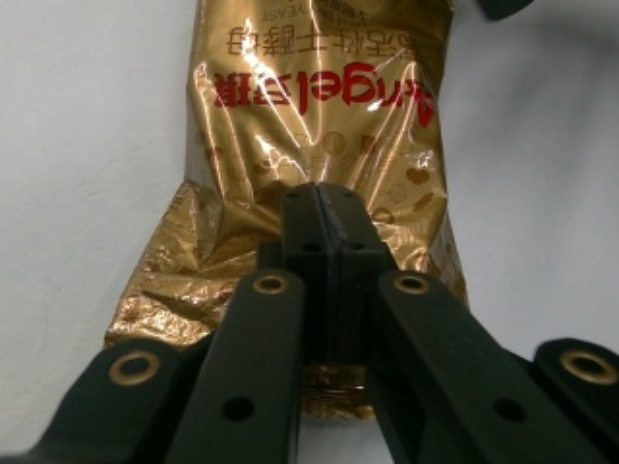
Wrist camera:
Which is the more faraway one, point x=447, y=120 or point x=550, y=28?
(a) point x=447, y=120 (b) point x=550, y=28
(b) point x=550, y=28
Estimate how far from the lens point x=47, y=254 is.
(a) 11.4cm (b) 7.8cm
(a) 11.4cm
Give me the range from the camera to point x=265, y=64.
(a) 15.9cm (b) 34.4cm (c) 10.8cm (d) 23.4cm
(c) 10.8cm
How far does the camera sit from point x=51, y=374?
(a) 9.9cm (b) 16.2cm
(a) 9.9cm
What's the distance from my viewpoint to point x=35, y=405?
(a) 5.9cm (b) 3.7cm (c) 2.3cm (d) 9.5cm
(d) 9.5cm
